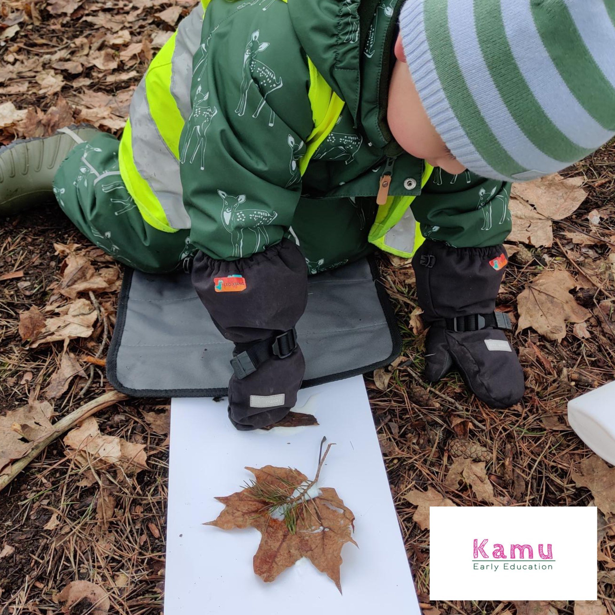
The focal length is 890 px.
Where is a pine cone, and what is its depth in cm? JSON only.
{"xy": [468, 449], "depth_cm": 95.9}
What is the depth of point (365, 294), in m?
1.100
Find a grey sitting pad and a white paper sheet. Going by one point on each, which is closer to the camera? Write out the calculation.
Grey sitting pad: at (203, 355), depth ~ 103.0 cm
White paper sheet: at (232, 552), depth ~ 87.9 cm
Depths: 87.9 < 103.0
Answer: white paper sheet
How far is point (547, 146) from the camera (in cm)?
72.8
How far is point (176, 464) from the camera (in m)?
0.938
